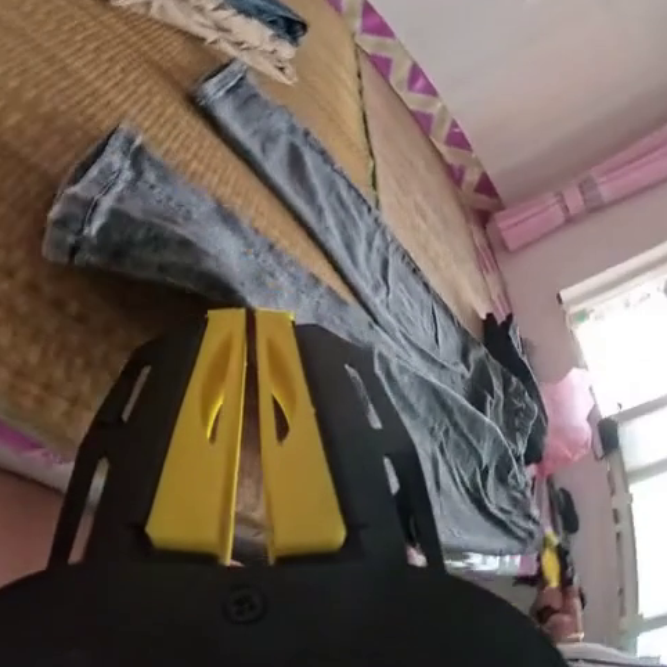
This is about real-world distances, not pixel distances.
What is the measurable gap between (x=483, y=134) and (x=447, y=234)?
5.279 feet

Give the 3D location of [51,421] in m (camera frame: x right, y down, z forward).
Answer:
(-0.169, 0.057, 0.195)

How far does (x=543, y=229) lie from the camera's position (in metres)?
2.70

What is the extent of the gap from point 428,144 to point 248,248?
232.2 centimetres

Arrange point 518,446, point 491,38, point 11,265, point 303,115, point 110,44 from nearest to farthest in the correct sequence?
point 11,265
point 110,44
point 303,115
point 518,446
point 491,38

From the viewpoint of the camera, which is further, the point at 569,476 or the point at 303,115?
the point at 569,476

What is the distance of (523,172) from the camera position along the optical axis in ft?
9.10

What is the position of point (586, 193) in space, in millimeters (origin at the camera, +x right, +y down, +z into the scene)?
(1890, -965, 2471)

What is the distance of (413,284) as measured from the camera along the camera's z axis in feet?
2.88

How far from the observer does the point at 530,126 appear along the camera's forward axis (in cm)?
245.2

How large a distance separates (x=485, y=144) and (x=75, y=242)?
3.03 meters

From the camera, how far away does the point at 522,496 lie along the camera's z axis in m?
1.10

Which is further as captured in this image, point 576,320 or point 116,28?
point 576,320

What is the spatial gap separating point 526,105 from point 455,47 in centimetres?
67.5

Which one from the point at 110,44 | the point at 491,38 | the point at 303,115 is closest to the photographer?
the point at 110,44

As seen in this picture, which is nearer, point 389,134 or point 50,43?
point 50,43

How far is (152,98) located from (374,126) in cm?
103.5

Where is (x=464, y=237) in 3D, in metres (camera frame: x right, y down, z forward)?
(0.666, -0.467, 1.891)

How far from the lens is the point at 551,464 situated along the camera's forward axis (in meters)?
1.77

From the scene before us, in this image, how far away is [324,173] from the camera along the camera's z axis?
25.53 inches

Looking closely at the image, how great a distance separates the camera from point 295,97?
69.9 cm

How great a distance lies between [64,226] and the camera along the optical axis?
217 mm

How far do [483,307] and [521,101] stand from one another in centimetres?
177.5
